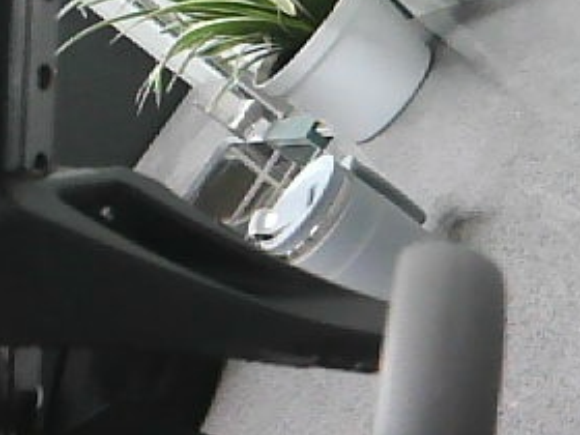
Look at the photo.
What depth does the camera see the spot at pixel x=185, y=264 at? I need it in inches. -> 7.9 in
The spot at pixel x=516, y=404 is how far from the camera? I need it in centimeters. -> 60.0 cm
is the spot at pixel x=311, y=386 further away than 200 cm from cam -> no
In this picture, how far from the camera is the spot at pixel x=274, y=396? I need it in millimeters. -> 938 mm
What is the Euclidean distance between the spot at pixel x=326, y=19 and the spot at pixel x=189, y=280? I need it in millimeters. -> 954 mm
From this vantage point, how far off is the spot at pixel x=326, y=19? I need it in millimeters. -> 1096 mm
